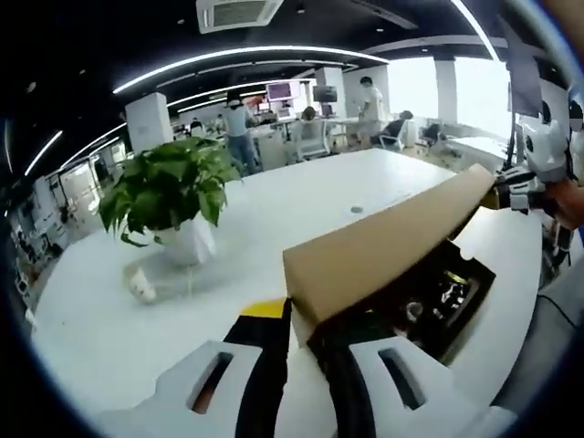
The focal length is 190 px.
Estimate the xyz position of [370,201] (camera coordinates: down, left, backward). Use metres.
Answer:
(-0.036, -0.231, -0.607)

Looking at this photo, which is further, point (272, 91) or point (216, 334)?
point (272, 91)

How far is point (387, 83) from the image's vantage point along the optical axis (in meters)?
4.477

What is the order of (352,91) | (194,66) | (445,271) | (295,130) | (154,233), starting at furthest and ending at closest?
(352,91) > (194,66) > (295,130) > (154,233) > (445,271)

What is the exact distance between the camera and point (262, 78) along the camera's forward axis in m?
5.451

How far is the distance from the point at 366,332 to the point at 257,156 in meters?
3.210

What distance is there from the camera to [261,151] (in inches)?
118.79

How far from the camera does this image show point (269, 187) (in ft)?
2.652

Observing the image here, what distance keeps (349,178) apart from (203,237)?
0.616m

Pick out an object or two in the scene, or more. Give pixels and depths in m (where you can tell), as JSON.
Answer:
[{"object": "small paper cup", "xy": [140, 285]}, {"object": "large white table", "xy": [82, 338]}, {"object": "open box", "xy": [456, 315]}, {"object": "brown cardboard shoe box lid", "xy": [392, 242]}, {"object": "potted green plant", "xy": [169, 187], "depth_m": 0.310}]

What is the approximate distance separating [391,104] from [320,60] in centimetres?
255.5

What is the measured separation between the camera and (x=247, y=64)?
3.936 meters

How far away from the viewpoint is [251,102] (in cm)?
568.0

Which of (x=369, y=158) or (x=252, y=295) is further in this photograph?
(x=369, y=158)

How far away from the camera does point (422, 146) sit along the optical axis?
3.933 m

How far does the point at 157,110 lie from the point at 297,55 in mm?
4006

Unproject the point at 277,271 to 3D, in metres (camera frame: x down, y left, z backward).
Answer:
(0.125, 0.048, -0.395)

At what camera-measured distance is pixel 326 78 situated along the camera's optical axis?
5260mm
